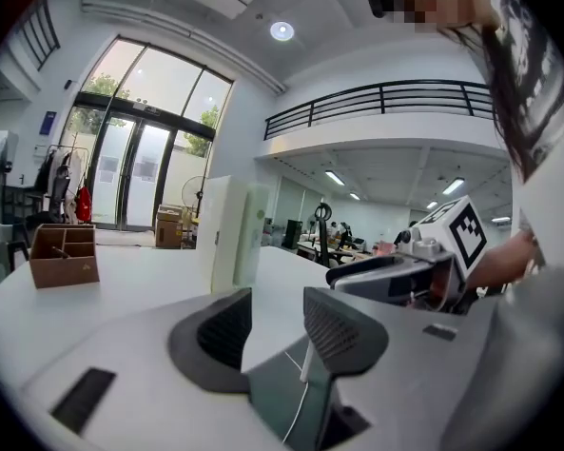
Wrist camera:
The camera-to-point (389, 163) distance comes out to 259 centimeters.
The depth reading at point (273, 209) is 457 centimeters.
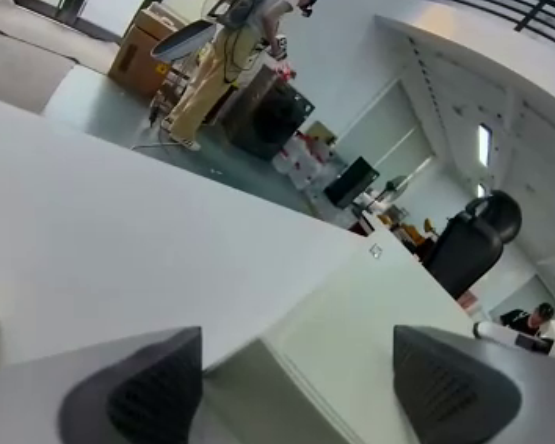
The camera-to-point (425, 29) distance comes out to 178 centimeters.
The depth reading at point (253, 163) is 239 centimeters.
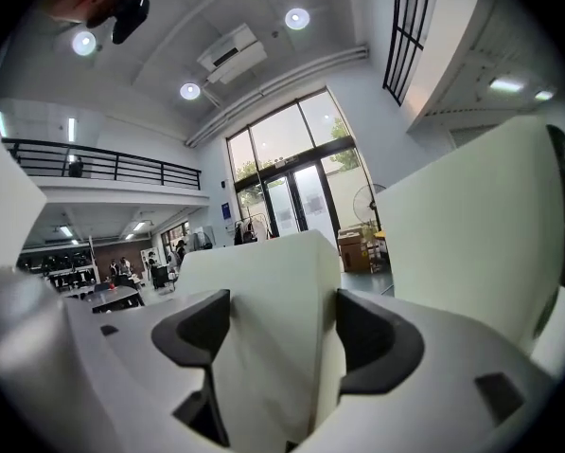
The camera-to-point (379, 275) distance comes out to 186 centimeters.
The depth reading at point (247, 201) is 398 centimeters.
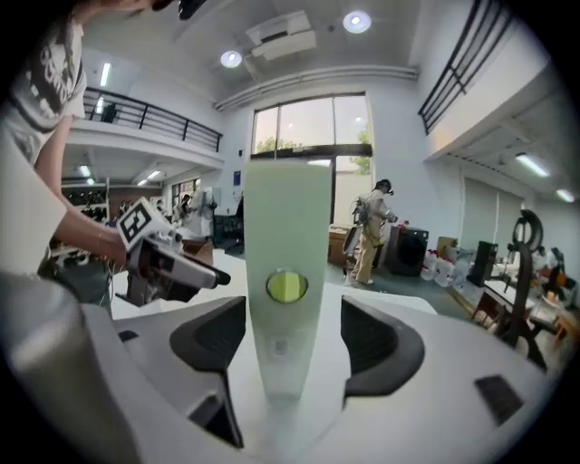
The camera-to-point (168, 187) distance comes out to 549 centimeters.
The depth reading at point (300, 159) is 335 centimeters.
